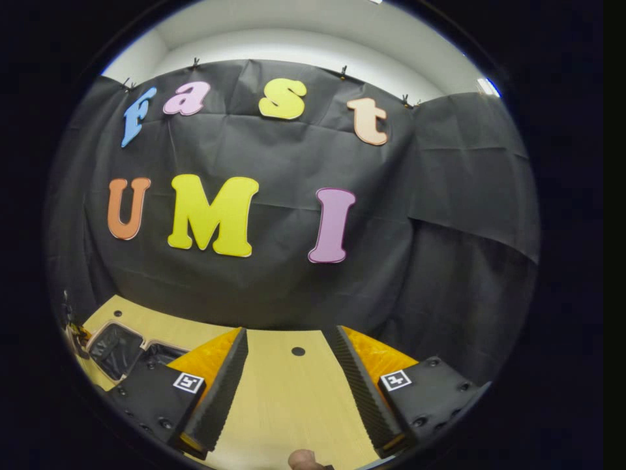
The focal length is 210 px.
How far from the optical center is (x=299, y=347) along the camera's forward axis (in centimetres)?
72.9

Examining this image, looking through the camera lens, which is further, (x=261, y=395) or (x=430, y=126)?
(x=430, y=126)

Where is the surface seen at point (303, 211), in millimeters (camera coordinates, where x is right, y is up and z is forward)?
(-32, 100, 775)

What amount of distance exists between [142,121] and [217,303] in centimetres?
99.8

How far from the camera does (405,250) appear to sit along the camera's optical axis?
3.087ft

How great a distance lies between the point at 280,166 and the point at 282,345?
77.1cm

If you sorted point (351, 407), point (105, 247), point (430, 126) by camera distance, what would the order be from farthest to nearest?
point (430, 126), point (105, 247), point (351, 407)

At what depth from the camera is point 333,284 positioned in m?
0.862

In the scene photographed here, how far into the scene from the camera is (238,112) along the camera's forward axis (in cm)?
69.2

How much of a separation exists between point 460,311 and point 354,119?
102.1 centimetres

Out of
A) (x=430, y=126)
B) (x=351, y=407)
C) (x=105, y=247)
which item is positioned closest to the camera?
(x=351, y=407)

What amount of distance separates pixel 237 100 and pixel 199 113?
0.167 m

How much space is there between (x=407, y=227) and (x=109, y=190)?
1.395 metres

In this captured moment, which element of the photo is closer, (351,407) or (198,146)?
(351,407)

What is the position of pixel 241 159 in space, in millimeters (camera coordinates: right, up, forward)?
(-251, 322, 715)

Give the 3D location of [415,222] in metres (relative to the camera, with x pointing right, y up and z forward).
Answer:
(0.507, 0.081, 0.970)

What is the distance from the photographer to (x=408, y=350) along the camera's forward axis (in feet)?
2.705

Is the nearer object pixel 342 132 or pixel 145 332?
pixel 145 332

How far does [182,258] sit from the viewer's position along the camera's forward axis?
69.5cm

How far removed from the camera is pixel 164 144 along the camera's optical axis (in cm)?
64.0

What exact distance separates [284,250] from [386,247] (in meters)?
0.467

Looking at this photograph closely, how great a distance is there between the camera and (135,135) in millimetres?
605

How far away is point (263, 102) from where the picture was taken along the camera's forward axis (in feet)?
2.334
